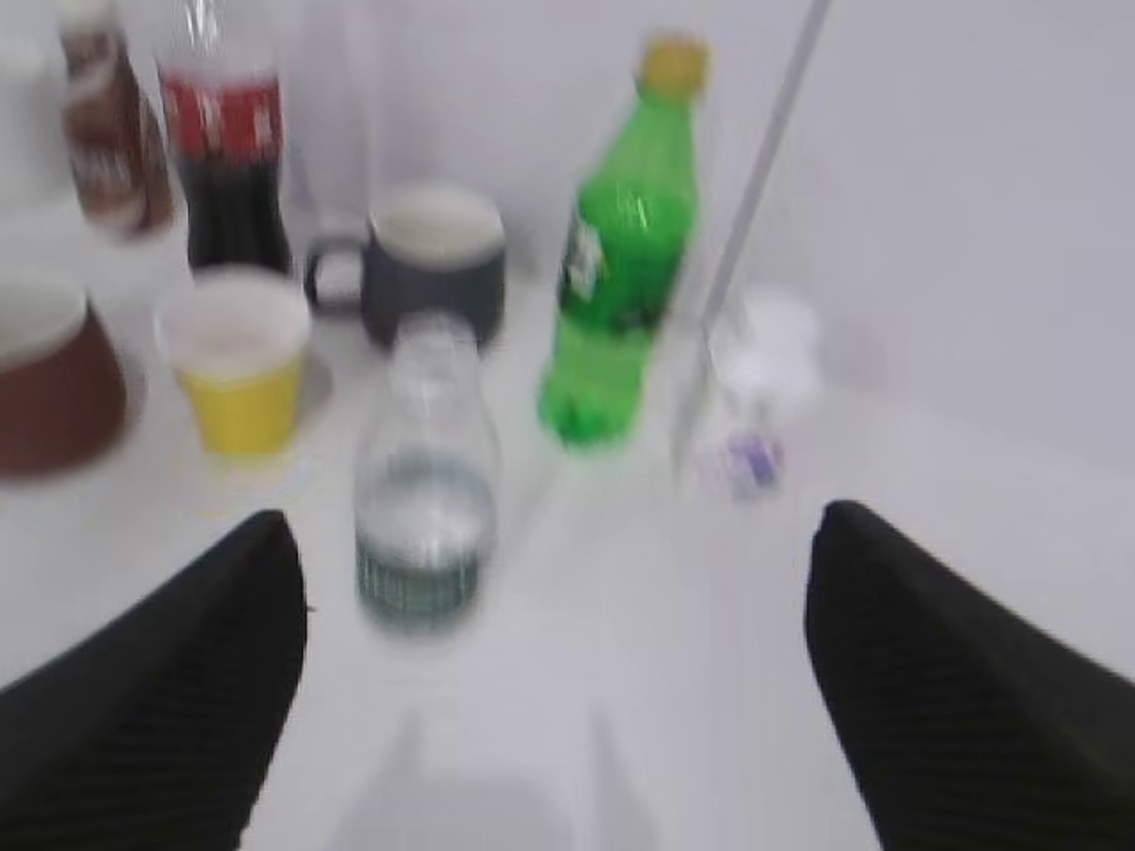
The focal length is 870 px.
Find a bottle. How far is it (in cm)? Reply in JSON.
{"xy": [635, 211], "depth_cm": 38.9}
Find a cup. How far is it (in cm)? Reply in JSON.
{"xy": [234, 335], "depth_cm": 44.3}
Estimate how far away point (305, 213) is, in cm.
63.3
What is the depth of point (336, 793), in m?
0.32
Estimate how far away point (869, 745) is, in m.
0.10
